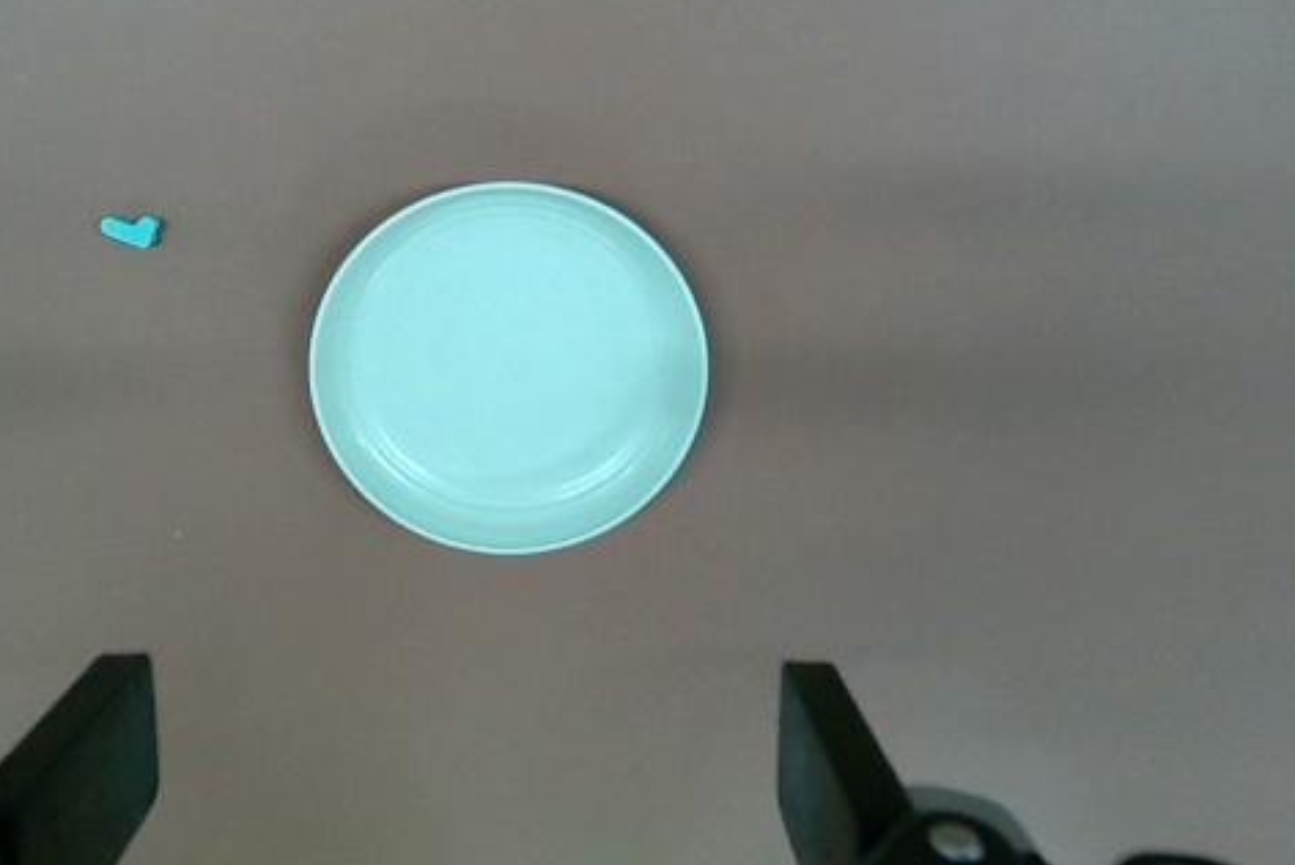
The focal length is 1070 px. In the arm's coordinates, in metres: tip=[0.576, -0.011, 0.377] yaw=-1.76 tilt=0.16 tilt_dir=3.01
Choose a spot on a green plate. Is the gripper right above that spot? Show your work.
Green plate: at (506, 366)
Spot straight below the gripper: (510, 215)
Offset right in the picture ≈ -0.004 m
Offset up in the picture ≈ -0.080 m
Picture right, in the arm's axes = (cos(yaw), sin(yaw)) = (cos(-1.76), sin(-1.76)) = (-0.188, -0.982)
Picture up, in the arm's axes = (-sin(yaw), cos(yaw)) = (0.982, -0.188)
Move = offset right * picture right + offset up * picture up = -0.004 * (-0.188, -0.982) + (-0.080) * (0.982, -0.188) = (-0.078, 0.019) m
Goal = tip + move = (0.576, -0.011) + (-0.078, 0.019) = (0.498, 0.008) m
Distance to move = sqrt((-0.078)^2 + 0.019^2) = 0.080 m
Lined up (within 0.02 m)? 0.080 >= 0.02, so no
